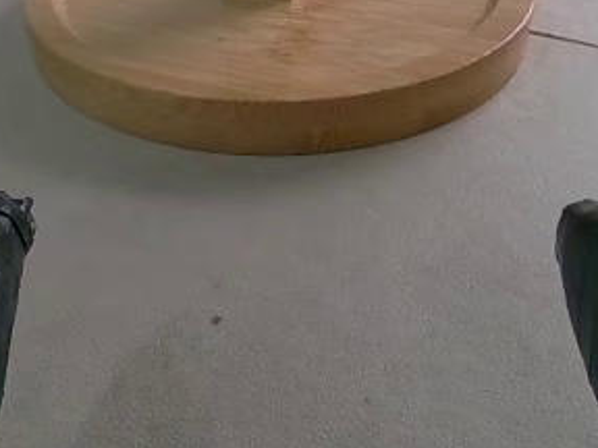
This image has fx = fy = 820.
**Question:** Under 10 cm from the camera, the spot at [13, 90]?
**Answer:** No.

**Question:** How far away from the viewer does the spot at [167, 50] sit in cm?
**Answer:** 18.1

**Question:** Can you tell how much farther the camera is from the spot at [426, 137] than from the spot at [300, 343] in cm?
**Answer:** 4.4

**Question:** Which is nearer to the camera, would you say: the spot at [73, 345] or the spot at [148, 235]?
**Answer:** spot at [73, 345]

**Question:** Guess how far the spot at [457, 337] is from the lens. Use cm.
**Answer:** 13.7

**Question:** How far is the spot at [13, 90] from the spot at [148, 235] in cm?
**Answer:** 6.6

